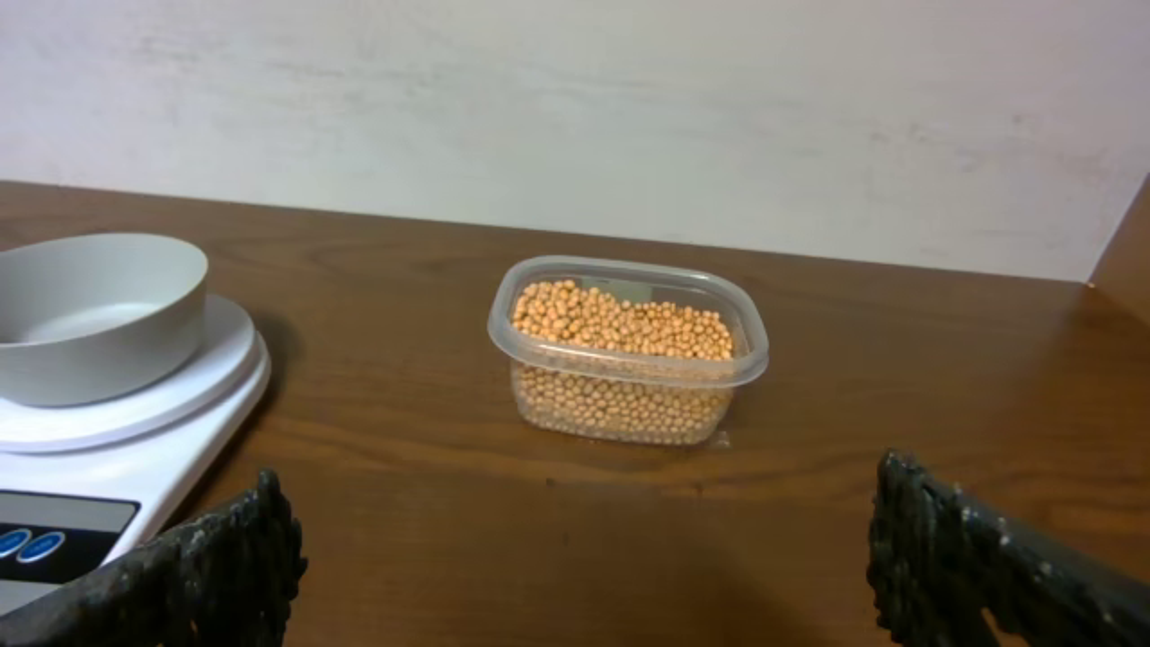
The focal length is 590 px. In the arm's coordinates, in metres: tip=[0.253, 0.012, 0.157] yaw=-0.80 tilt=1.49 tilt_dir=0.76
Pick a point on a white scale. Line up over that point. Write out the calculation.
White scale: pixel (105, 460)
Going straight down, the gripper lands: below the picture
Gap right in the picture ≈ -0.214 m
Gap up in the picture ≈ 0.142 m
Picture right, in the arm's axes = (cos(yaw), sin(yaw)) = (cos(-0.80), sin(-0.80)) = (0.697, -0.717)
Picture up, in the arm's axes = (-sin(yaw), cos(yaw)) = (0.717, 0.697)
Move = gap right × picture right + gap up × picture up = -0.214 × (0.697, -0.717) + 0.142 × (0.717, 0.697) = (-0.047, 0.252) m
Target = tip + move = (0.253, 0.012) + (-0.047, 0.252) = (0.206, 0.264) m
Length of the move = √((-0.047)² + 0.252²) = 0.256 m
Lined up before the move (within 0.02 m)? 0.256 ≥ 0.02, so no
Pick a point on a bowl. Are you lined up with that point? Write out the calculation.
Bowl: pixel (101, 293)
Going straight down, the gripper lands: below the picture
Gap right in the picture ≈ -0.272 m
Gap up in the picture ≈ 0.239 m
Picture right, in the arm's axes = (cos(yaw), sin(yaw)) = (cos(-0.80), sin(-0.80)) = (0.697, -0.717)
Picture up, in the arm's axes = (-sin(yaw), cos(yaw)) = (0.717, 0.697)
Move = gap right × picture right + gap up × picture up = -0.272 × (0.697, -0.717) + 0.239 × (0.717, 0.697) = (-0.018, 0.362) m
Target = tip + move = (0.253, 0.012) + (-0.018, 0.362) = (0.235, 0.374) m
Length of the move = √((-0.018)² + 0.362²) = 0.362 m
Lined up (within 0.02 m)? 0.362 ≥ 0.02, so no
